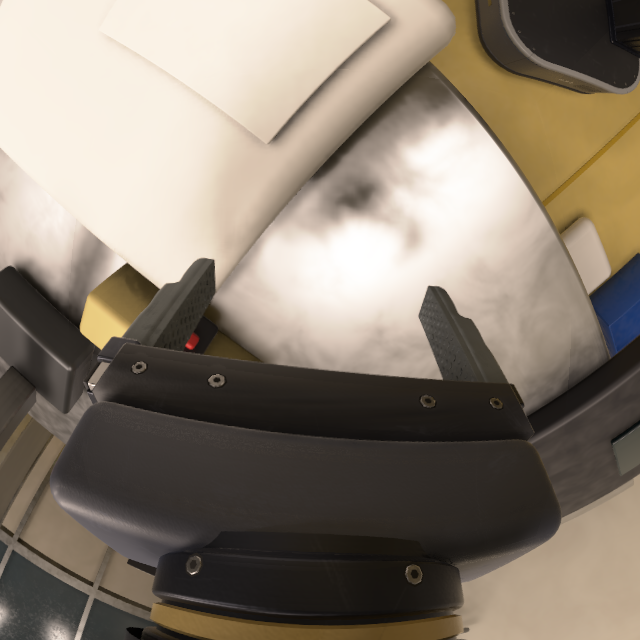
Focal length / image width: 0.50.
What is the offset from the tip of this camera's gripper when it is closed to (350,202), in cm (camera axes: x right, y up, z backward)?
(1.9, 5.7, -2.9)

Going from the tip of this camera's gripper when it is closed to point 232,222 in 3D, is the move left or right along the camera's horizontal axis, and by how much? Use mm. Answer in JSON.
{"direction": "left", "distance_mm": 50}

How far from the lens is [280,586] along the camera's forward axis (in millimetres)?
31

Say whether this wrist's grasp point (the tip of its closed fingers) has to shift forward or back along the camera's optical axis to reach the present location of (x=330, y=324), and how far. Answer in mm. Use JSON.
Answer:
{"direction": "forward", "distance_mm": 84}

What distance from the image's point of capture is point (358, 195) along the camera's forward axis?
189mm

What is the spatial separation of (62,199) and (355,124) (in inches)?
8.23

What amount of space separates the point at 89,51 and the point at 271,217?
0.170 metres

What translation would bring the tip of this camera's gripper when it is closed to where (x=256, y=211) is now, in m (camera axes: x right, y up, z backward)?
(-0.036, 0.044, -0.006)

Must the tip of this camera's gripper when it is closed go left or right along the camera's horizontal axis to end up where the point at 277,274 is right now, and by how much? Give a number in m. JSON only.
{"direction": "left", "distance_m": 0.031}

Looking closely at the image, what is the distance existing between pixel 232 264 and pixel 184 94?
10.9 cm

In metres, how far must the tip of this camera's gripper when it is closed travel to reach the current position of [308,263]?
0.062

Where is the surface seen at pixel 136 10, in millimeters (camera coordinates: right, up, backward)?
(-100, 169, -94)

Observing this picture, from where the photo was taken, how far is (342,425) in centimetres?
6.5

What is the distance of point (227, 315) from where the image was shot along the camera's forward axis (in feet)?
0.832

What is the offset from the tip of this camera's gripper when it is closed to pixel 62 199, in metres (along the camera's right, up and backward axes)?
(-0.189, 0.072, -0.006)

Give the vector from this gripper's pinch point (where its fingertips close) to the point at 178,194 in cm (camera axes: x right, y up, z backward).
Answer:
(-8.3, 5.7, -0.1)

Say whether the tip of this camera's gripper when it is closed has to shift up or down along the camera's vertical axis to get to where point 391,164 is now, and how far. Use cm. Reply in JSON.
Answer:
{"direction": "up", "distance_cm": 7.7}

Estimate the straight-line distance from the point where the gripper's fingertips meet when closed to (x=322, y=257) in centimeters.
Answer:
5.9

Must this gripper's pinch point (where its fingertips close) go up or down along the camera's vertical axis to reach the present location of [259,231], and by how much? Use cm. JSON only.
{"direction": "up", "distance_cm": 3.6}

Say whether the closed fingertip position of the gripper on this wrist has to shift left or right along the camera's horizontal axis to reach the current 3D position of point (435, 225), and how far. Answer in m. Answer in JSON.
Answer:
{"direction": "right", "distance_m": 0.075}
